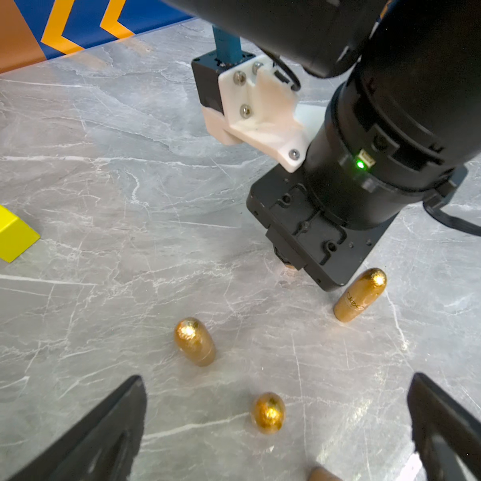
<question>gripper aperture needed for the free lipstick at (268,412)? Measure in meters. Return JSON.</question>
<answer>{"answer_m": 0.016}</answer>
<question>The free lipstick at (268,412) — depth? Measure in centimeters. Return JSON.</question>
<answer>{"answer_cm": 13.1}</answer>
